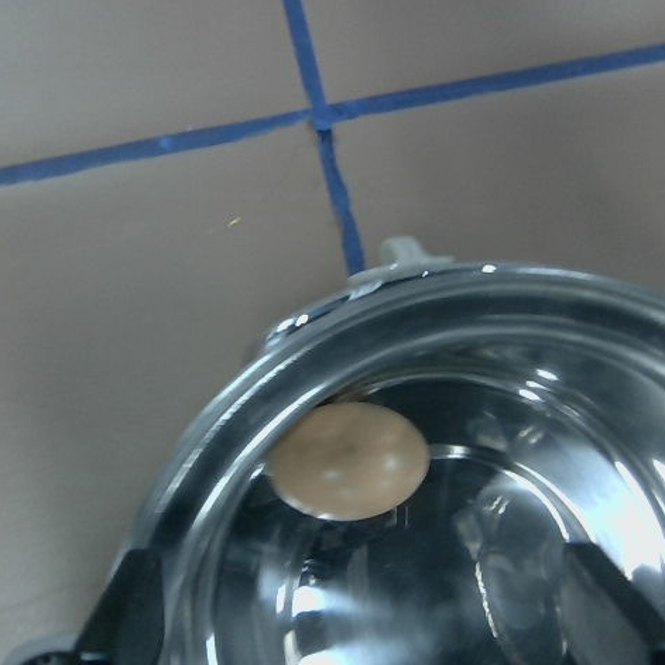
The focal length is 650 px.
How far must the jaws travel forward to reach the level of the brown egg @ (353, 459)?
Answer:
95 millimeters
